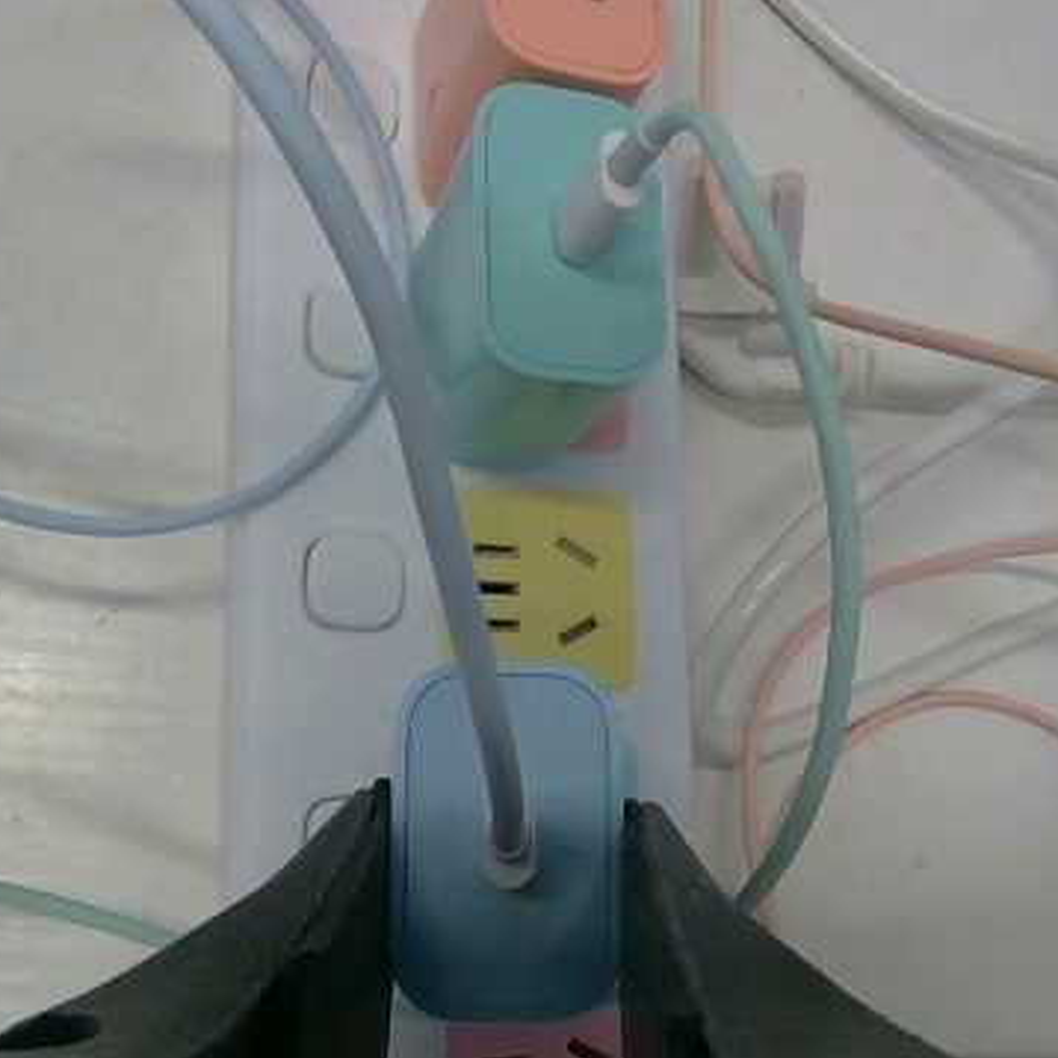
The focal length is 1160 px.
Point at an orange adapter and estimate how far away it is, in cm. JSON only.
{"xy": [583, 31], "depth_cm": 17.0}
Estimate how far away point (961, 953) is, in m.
0.246
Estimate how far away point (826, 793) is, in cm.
23.6
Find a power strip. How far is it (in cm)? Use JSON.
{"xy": [335, 628], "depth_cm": 18.5}
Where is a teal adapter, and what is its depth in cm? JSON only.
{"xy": [539, 341], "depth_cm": 15.5}
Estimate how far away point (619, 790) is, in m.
0.144
